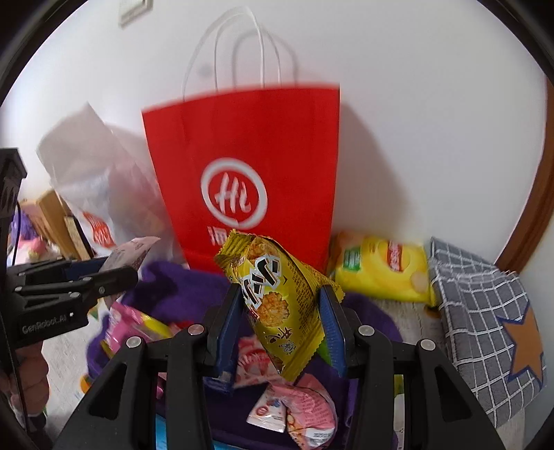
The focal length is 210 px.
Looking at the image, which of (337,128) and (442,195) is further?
(442,195)

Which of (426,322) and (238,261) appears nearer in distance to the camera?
(238,261)

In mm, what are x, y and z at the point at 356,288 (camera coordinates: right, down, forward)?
(104, 72, 278)

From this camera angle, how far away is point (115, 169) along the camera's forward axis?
0.778 feet

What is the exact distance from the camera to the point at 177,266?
1.003ft

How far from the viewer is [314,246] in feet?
0.804

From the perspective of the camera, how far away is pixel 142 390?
0.043m

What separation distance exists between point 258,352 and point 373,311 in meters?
0.147

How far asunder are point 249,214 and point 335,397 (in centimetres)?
22.9

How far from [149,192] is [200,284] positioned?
0.176 m

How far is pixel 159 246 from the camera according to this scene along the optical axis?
32.2 cm

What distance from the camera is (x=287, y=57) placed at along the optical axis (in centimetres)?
20.8

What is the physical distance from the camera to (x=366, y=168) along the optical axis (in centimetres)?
28.7

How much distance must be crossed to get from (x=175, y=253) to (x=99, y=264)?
20.5cm

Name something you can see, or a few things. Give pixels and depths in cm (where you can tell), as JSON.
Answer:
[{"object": "pink-and-white wrapper", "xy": [298, 412], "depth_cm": 13.7}, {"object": "yellow chip bag", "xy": [381, 270], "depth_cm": 28.3}, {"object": "grey checked cloth", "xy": [485, 329]}, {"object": "yellow rice-cracker packet", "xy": [277, 301], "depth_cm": 8.8}]

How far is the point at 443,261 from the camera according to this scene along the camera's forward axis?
11.43 inches

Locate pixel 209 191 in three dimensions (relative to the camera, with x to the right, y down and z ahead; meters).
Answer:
(-0.085, -0.053, 0.238)

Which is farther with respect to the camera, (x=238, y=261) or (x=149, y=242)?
(x=149, y=242)
